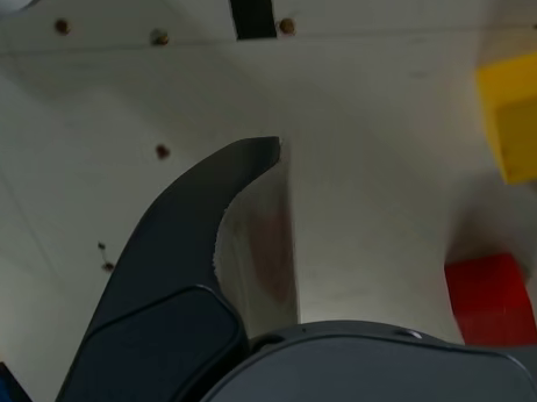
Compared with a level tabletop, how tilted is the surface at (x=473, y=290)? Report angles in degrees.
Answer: approximately 78 deg
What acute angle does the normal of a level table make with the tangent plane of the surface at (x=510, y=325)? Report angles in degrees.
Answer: approximately 77 deg
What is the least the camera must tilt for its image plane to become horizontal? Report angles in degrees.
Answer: approximately 39 deg
